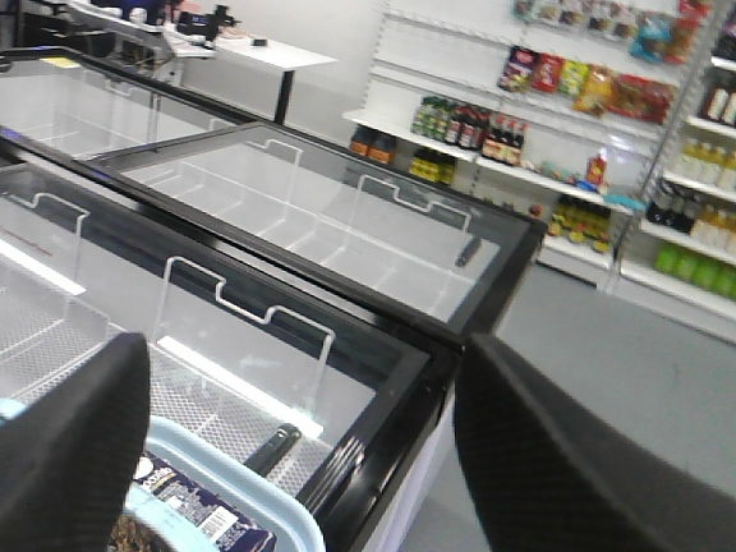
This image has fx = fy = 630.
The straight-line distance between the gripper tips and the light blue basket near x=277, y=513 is 14.2 in.
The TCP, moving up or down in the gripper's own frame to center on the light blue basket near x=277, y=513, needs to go 10.9 in down.
